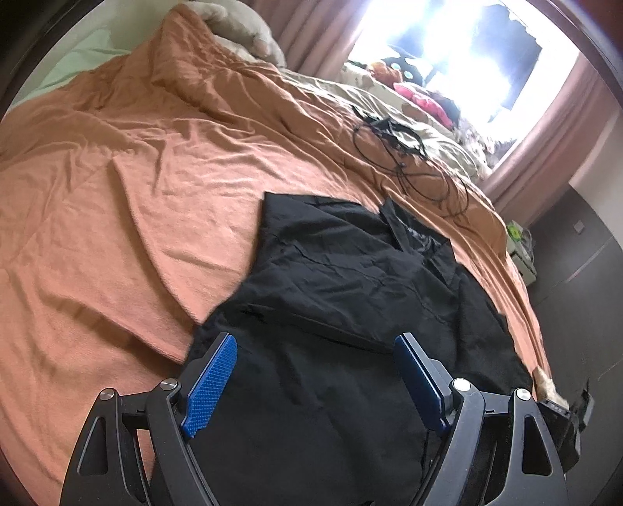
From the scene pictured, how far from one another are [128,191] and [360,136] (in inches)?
19.74

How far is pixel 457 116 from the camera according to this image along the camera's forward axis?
108.3cm

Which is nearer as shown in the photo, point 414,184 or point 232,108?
point 232,108

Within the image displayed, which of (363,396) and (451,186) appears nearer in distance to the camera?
(363,396)

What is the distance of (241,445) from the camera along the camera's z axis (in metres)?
0.121

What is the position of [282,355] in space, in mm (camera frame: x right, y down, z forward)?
(-24, 67, 181)

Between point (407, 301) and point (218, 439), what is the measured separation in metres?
0.236

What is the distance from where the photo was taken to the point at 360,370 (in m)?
0.202

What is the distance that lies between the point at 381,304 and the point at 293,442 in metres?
0.161

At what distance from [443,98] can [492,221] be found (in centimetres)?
109.6

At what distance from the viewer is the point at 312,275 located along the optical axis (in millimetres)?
232

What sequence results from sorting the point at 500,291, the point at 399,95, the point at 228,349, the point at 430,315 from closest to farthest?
the point at 228,349, the point at 430,315, the point at 500,291, the point at 399,95

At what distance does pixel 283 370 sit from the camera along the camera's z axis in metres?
0.173

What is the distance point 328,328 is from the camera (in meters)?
0.203

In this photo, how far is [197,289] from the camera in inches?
7.70

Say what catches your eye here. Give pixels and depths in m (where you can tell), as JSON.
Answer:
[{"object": "beige pillow", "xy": [241, 23]}, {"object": "orange bedspread", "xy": [135, 195], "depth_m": 0.215}, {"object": "black shirt", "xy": [350, 279], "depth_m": 0.253}]

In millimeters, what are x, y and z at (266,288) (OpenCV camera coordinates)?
(-38, 15, 193)

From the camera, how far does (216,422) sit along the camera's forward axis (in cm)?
12.4
